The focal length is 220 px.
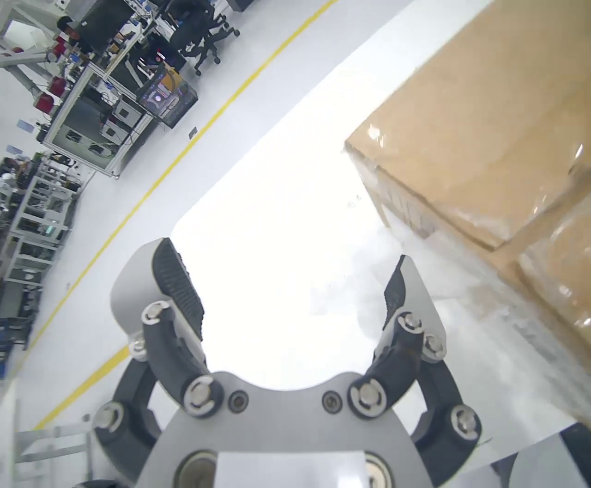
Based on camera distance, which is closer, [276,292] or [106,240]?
[276,292]

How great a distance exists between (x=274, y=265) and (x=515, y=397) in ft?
1.042

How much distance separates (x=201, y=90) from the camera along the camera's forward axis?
2.368 metres

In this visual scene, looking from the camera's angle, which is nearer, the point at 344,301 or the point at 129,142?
the point at 344,301

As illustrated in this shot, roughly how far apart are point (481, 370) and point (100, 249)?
11.032 feet

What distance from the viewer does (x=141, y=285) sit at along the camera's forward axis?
0.085m

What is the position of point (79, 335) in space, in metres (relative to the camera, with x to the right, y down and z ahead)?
(-2.193, 0.935, 2.170)

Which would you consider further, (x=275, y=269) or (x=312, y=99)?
(x=312, y=99)

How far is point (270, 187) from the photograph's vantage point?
0.429m

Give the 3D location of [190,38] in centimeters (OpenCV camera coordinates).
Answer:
(-110.3, -234.6, 233.6)

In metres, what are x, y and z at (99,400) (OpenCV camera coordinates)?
(-1.495, 1.224, 1.617)

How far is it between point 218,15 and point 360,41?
2538 millimetres

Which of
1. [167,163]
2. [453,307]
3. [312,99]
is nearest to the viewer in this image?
[453,307]

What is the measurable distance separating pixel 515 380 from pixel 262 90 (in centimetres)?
208.9

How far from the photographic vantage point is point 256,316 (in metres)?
0.357

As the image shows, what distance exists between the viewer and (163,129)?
259.0 cm

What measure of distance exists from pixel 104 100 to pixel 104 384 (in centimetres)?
340.7

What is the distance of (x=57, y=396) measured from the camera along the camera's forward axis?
206.6 centimetres

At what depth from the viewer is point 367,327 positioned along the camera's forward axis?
0.869ft

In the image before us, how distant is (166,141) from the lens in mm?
2422

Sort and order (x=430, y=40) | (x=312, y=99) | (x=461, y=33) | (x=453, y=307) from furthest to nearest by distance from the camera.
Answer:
(x=312, y=99)
(x=430, y=40)
(x=453, y=307)
(x=461, y=33)

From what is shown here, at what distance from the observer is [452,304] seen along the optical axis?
0.227 meters

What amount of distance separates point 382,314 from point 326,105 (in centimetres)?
38.2
